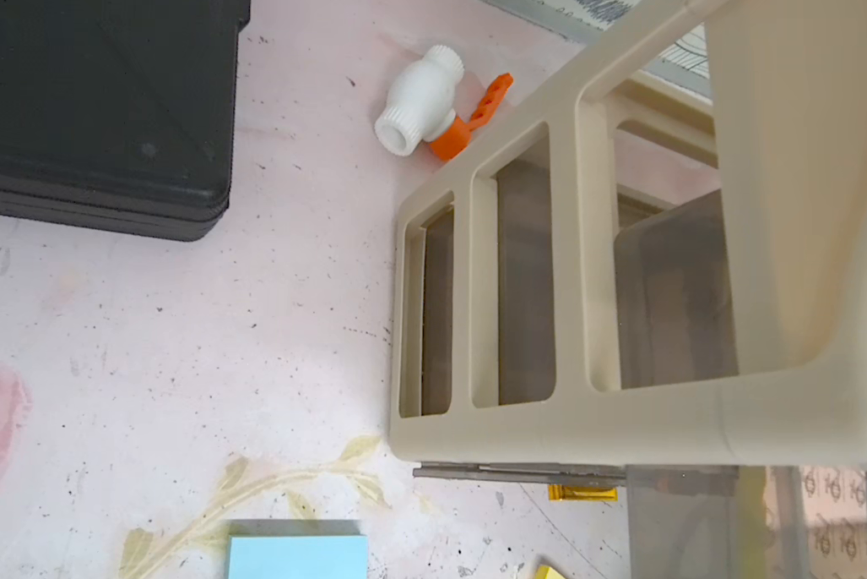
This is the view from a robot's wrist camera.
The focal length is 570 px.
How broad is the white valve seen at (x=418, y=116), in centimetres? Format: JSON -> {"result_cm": 4.5}
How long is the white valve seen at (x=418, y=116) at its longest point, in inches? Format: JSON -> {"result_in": 2.9}
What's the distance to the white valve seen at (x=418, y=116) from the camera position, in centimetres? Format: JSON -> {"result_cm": 37.0}
